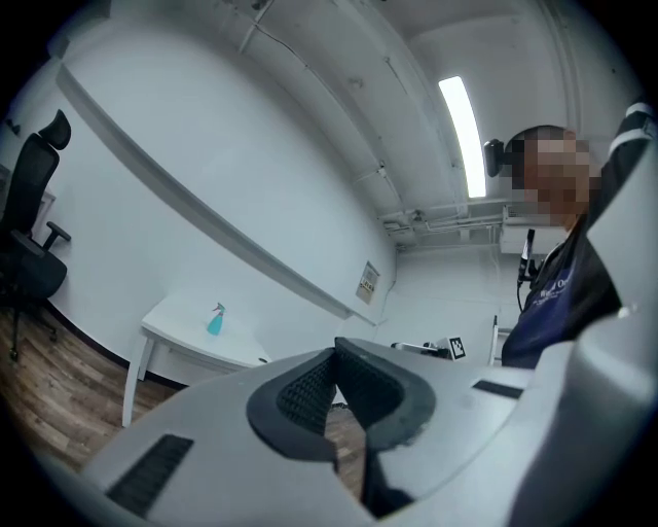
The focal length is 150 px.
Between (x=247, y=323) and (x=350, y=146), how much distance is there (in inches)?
88.66

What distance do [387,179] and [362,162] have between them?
41.1 centimetres

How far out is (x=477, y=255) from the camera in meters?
1.95

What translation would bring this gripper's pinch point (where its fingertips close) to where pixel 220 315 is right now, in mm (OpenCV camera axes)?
(-721, 289, 727)

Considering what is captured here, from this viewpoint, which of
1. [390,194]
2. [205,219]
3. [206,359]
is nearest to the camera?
[206,359]

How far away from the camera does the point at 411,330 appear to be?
205.0 cm

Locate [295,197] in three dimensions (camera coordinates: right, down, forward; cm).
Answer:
(-34.5, -60.7, 137.2)

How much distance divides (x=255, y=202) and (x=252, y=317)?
98.2 cm

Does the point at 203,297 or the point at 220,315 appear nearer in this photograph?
the point at 220,315

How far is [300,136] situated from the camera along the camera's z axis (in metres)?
1.38

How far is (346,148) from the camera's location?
1.71m

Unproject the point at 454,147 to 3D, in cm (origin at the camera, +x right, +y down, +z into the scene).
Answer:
(133.9, -125.0, 119.8)

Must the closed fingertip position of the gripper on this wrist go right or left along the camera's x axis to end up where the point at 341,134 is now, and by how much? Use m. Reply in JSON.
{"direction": "right", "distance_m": 0.105}

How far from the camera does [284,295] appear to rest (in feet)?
4.81

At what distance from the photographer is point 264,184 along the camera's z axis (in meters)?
1.16

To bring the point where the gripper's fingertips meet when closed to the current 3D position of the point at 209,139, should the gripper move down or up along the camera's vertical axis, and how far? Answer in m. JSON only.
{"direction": "up", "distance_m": 0.978}

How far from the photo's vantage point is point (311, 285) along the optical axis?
169.3cm

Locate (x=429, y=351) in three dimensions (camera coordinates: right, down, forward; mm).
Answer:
(209, 194, 276)

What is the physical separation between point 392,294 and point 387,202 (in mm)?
1553

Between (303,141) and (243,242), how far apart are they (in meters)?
1.23

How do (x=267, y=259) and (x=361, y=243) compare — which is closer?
(x=267, y=259)

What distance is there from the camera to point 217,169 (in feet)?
2.90

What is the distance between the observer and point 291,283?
1521 millimetres

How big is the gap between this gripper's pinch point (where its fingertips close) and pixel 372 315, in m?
2.41

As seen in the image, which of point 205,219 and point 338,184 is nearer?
point 205,219

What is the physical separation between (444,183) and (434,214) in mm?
525

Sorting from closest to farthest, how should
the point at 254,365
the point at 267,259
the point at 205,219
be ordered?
the point at 254,365 → the point at 205,219 → the point at 267,259
